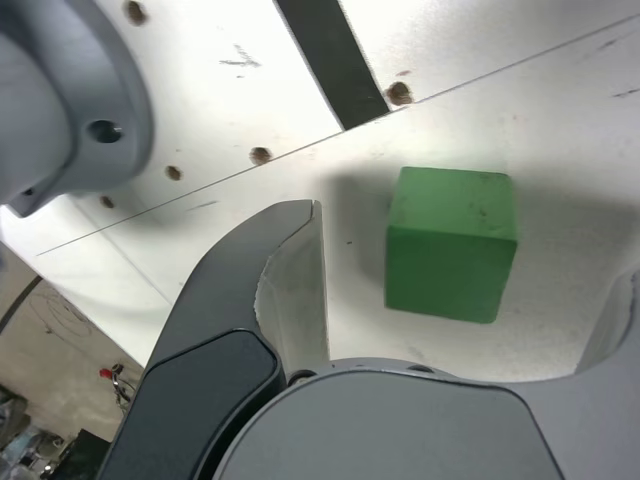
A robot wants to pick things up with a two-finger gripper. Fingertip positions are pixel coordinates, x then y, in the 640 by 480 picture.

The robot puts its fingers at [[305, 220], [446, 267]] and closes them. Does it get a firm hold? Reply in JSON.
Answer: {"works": false, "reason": "finger_hits_object"}

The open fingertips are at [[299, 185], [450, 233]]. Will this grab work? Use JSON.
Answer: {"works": false, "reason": "finger_hits_object"}

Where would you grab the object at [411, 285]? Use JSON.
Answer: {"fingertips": [[368, 219], [535, 233]]}

